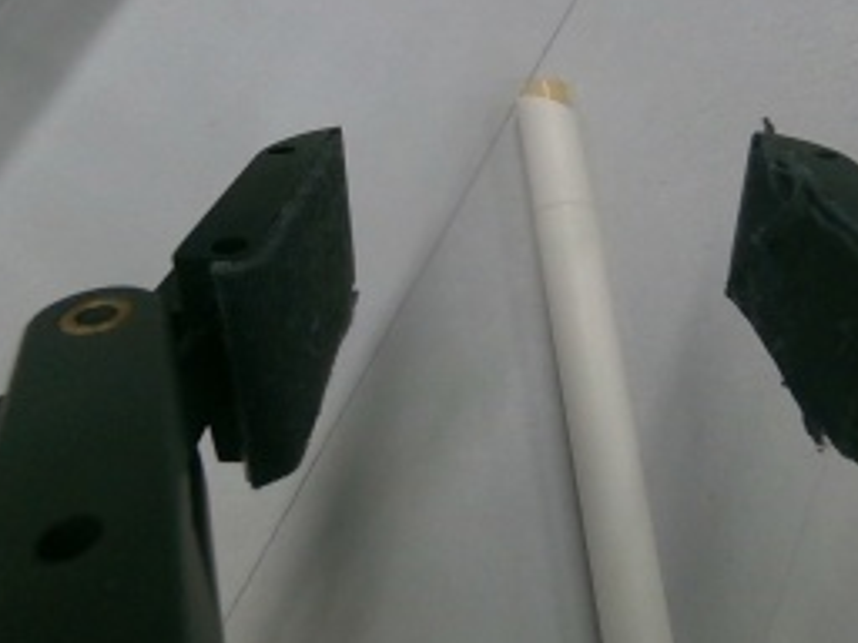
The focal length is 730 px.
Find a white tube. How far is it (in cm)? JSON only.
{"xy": [621, 550], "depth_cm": 13.3}
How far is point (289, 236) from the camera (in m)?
0.086
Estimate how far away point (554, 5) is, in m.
0.170
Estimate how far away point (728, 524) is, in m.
0.144
